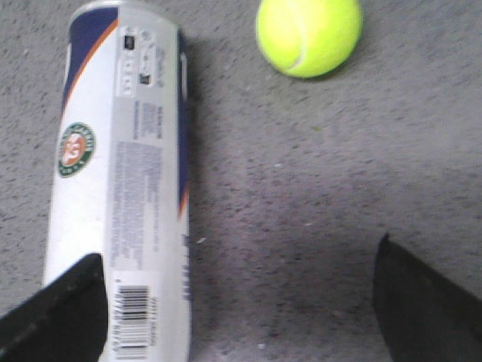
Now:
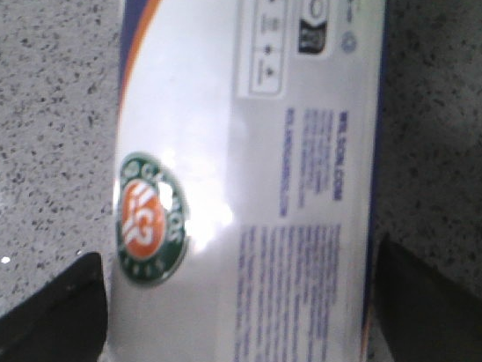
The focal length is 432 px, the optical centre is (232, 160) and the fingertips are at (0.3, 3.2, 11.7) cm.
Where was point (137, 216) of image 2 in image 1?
[71, 147]
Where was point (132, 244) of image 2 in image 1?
[67, 159]
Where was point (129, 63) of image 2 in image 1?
[71, 88]
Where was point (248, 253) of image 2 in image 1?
[120, 151]
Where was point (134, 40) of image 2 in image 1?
[73, 79]
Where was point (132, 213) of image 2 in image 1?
[68, 148]
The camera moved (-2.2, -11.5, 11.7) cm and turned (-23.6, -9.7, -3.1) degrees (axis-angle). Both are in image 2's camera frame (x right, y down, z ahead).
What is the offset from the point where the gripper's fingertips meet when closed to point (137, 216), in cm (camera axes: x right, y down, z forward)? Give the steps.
In image 1: (71, 147)
Lens distortion: small
Corrected for the turn = (71, 147) rotated by (23.6, 9.7, 3.1) degrees = (145, -47)
Disparity in y = -47 - 216 = -263 px
Pixels from centre = -47 - 160 = -207 px
Depth = (focal length * move down - pixels from centre * move ahead) / disparity = (432 * (-11.5) - (-207) * 11.7) / (-263) = (-4968 - (-2421.9)) / (-263) = -2546.1 / (-263) = 9.7 cm
Right of the camera = (x - centre x) * depth / focal length = (137 - 232) * 9.7 / 432 = -2.1 cm
Down from the camera = (y - centre y) * depth / focal length = (216 - 160) * 9.7 / 432 = 1.3 cm
From the fingertips = (right, down, depth) - fingertips = (-2.1, 1.3, 9.7) - (0.3, 3.2, 11.7) = (-2.4, -1.9, -2.0) cm
Between the fingers? no
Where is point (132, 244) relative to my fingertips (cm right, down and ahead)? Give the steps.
In image 1: (67, 159)
Lens distortion: small
Corrected for the turn = (67, 159) rotated by (23.6, 9.7, 3.1) degrees = (141, -33)
Disparity in y = -33 - 244 = -277 px
Pixels from centre = -33 - 160 = -193 px
Depth = (focal length * move down - pixels from centre * move ahead) / disparity = (432 * (-11.5) - (-193) * 11.7) / (-277) = (-4968 - (-2258.1)) / (-277) = -2709.9 / (-277) = 9.8 cm
Right of the camera = (x - centre x) * depth / focal length = (132 - 232) * 9.8 / 432 = -2.3 cm
Down from the camera = (y - centre y) * depth / focal length = (244 - 160) * 9.8 / 432 = 1.9 cm
From the fingertips = (right, down, depth) - fingertips = (-2.3, 1.9, 9.8) - (0.3, 3.2, 11.7) = (-2.6, -1.3, -1.9) cm
Between the fingers? no
